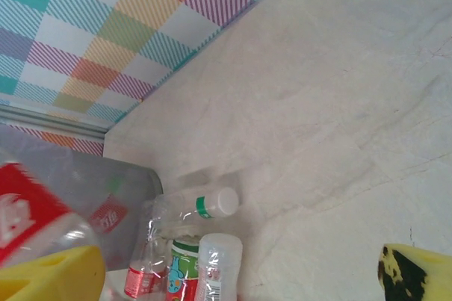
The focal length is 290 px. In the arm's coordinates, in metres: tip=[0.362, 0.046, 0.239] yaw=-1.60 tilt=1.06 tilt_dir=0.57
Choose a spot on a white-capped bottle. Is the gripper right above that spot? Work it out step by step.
White-capped bottle: pixel (220, 249)
Spot straight below the gripper: (433, 254)
Gap right in the picture: about -0.216 m
Gap up in the picture: about 0.010 m
Picture right, in the arm's axes = (cos(yaw), sin(yaw)) = (cos(-1.60), sin(-1.60)) = (-0.029, -1.000)
Picture up, in the arm's axes = (-sin(yaw), cos(yaw)) = (1.000, -0.029)
Move = gap right * picture right + gap up * picture up = -0.216 * (-0.029, -1.000) + 0.010 * (1.000, -0.029) = (0.016, 0.216) m
New position = tip + move = (0.362, 0.046) + (0.016, 0.216) = (0.378, 0.262) m
Distance to move = sqrt(0.016^2 + 0.216^2) = 0.217 m
Lined up (within 0.02 m)? 0.217 >= 0.02, so no
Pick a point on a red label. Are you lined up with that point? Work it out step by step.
Red label: pixel (107, 217)
Spot straight below the gripper: (433, 254)
Gap right in the picture: about -0.429 m
Gap up in the picture: about 0.062 m
Picture right, in the arm's axes = (cos(yaw), sin(yaw)) = (cos(-1.60), sin(-1.60)) = (-0.029, -1.000)
Picture up, in the arm's axes = (-sin(yaw), cos(yaw)) = (1.000, -0.029)
Move = gap right * picture right + gap up * picture up = -0.429 * (-0.029, -1.000) + 0.062 * (1.000, -0.029) = (0.074, 0.427) m
New position = tip + move = (0.362, 0.046) + (0.074, 0.427) = (0.436, 0.473) m
Distance to move = sqrt(0.074^2 + 0.427^2) = 0.433 m
Lined up (within 0.02 m)? 0.433 >= 0.02, so no
